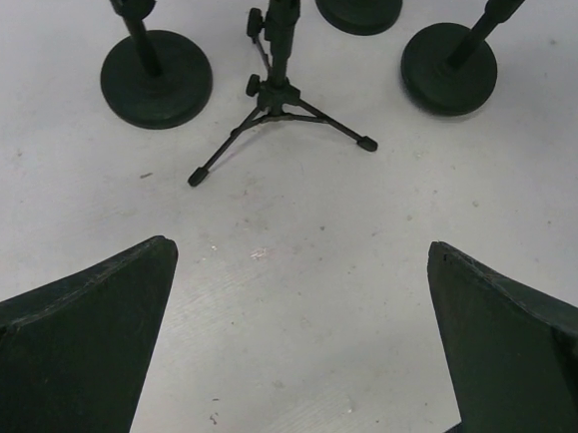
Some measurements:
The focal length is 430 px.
Projected onto the approach axis, the distance from the fingertips to the black fork-clip stand at (449, 69) comes to 335 mm.
The sideways correction needed to align the end effector with the black fork-clip stand at (449, 69) is 152 mm right.
To line up with the tripod stand at (277, 93), the gripper must shift left.
Looking through the camera, the tripod stand at (277, 93) is about 405 mm away.
